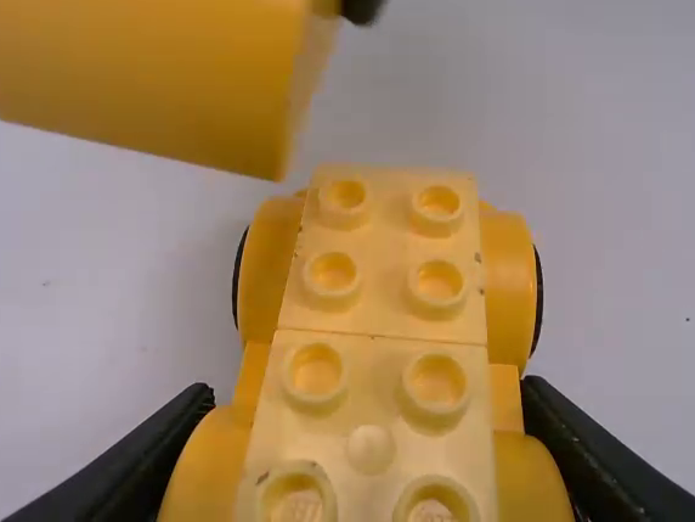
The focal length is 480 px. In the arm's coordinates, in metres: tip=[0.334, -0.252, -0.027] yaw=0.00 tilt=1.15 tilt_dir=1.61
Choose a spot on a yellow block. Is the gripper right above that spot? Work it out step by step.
Yellow block: at (143, 54)
Spot straight below the gripper: (364, 407)
Offset right in the image ≈ -0.015 m
Offset up in the image ≈ 0.008 m
Image right, in the arm's axes = (cos(yaw), sin(yaw)) = (cos(0.00), sin(0.00)) = (1.000, 0.000)
Image up, in the arm's axes = (-sin(yaw), cos(yaw)) = (0.000, 1.000)
Move = offset right * image right + offset up * image up = -0.015 * (1.000, 0.000) + 0.008 * (0.000, 1.000) = (-0.015, 0.008) m
Target = tip + move = (0.334, -0.252) + (-0.015, 0.008) = (0.319, -0.244) m
Distance to move = sqrt((-0.015)^2 + 0.008^2) = 0.017 m
Lined up (within 0.02 m)? 0.017 < 0.02, so yes
